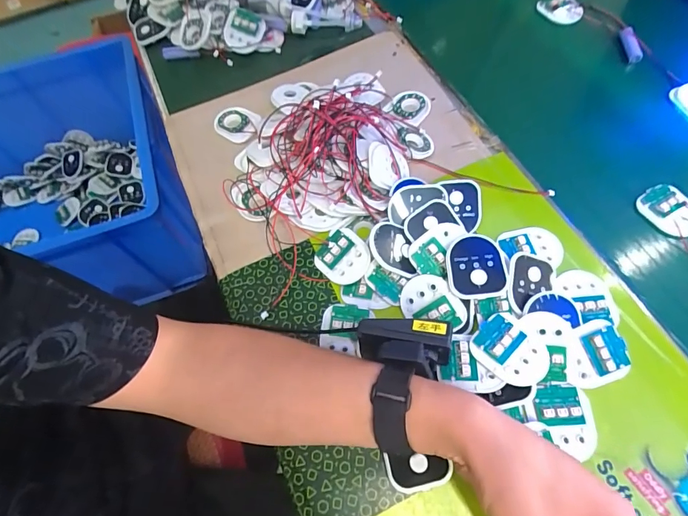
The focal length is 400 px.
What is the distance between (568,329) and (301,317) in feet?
0.773

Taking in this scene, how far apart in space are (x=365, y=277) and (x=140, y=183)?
692 millimetres

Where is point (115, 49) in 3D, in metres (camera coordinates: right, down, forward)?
(-0.415, -0.379, 0.723)

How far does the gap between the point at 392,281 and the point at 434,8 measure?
0.827m

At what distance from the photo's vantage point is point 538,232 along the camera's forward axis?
390 millimetres

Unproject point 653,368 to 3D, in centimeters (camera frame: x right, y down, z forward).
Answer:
(25.6, 9.2, 32.9)

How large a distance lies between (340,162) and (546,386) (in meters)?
0.282

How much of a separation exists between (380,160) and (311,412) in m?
0.259

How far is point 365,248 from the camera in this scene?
1.258 ft

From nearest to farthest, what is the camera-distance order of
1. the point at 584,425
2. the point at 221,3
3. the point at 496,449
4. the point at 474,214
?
the point at 496,449 < the point at 584,425 < the point at 474,214 < the point at 221,3

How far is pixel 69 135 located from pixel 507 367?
96.9 cm

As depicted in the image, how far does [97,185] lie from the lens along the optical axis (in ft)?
2.774

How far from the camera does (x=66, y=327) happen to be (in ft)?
0.848

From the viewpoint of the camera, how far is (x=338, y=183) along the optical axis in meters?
0.428

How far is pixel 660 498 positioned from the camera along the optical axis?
0.965 feet

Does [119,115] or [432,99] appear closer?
[432,99]

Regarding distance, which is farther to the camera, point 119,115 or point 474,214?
point 119,115

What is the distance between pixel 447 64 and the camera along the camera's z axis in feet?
3.798

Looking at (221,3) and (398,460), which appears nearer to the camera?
(398,460)

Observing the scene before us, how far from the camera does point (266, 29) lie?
24.06 inches

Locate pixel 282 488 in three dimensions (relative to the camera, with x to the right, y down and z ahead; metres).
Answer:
(-0.076, 0.284, 0.490)

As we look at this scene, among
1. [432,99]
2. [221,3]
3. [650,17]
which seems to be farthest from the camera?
[650,17]

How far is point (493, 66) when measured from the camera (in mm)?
1179
